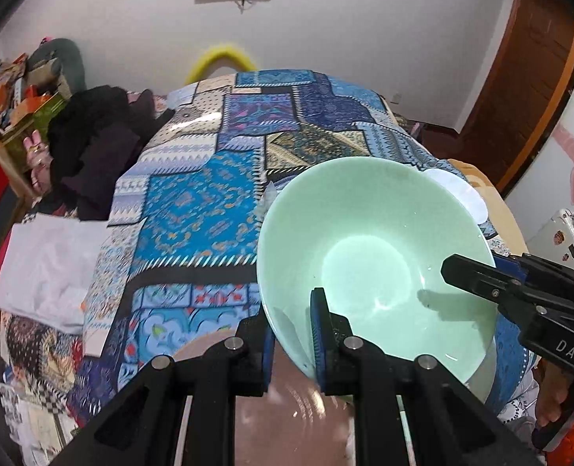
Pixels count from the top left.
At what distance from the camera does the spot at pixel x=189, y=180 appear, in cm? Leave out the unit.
40.6
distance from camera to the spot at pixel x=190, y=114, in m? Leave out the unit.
0.595
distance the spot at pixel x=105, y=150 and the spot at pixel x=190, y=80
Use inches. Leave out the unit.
40.6
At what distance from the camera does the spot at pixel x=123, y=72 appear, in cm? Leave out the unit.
95.2
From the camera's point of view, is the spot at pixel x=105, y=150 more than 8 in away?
Yes
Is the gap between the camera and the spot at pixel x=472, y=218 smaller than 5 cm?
No
